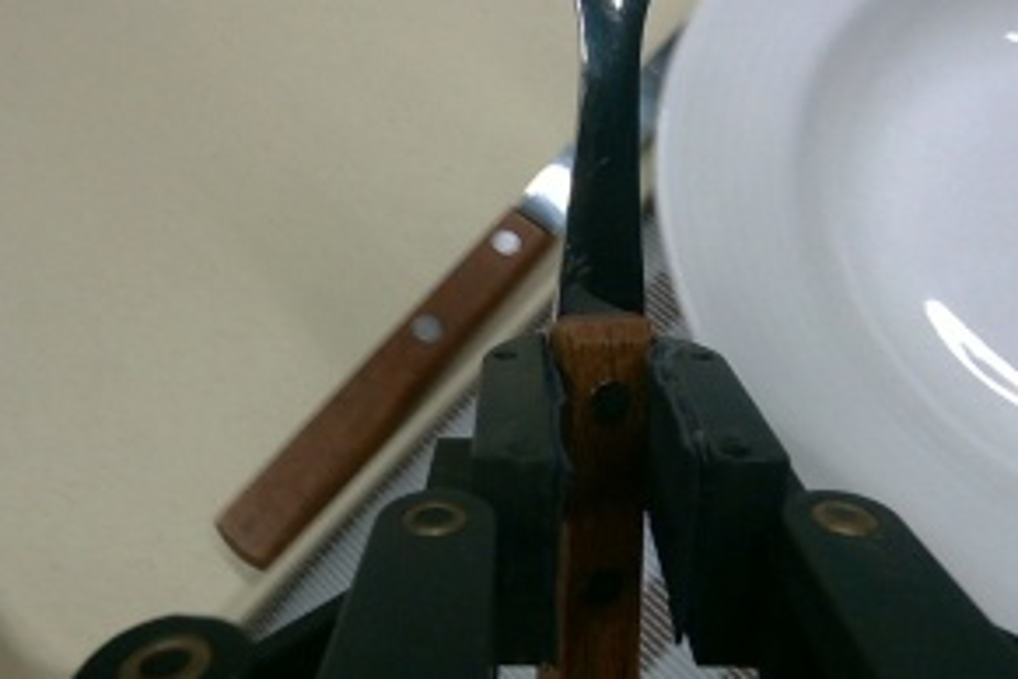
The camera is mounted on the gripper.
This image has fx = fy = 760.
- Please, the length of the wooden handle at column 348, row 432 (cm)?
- I'd put the wooden handle at column 348, row 432 at 9.7 cm.
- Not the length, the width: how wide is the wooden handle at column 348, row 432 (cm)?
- Probably around 1.4 cm.
